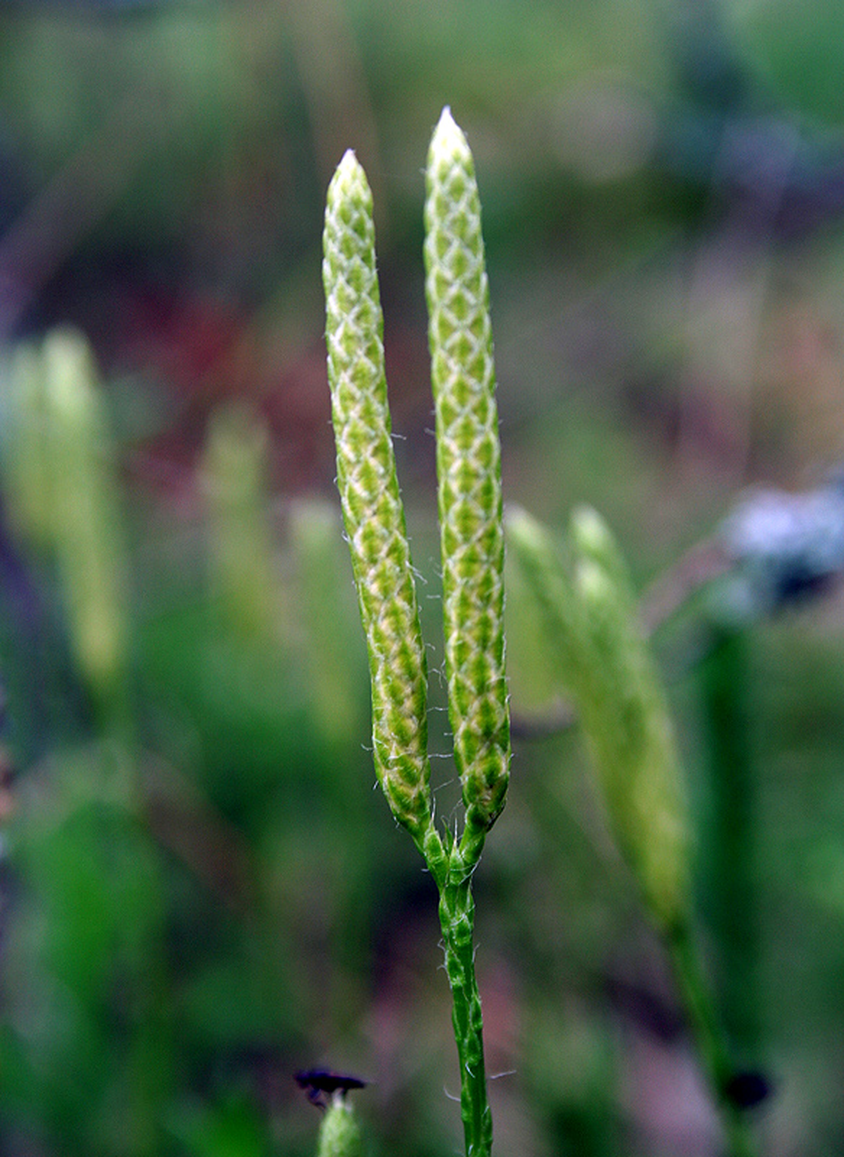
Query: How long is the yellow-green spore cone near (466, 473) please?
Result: Approx. 40 mm.
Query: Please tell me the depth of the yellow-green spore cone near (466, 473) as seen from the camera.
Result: Approx. 97 mm.
